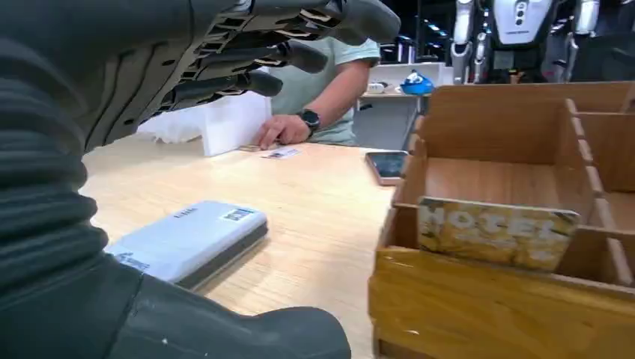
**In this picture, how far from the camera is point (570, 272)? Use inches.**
6 in

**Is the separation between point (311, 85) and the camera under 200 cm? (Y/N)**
Y

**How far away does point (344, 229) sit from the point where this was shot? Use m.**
0.34 m

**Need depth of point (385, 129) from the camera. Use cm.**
310 cm

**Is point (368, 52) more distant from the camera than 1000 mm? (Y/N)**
N

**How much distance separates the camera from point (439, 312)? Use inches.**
6 in

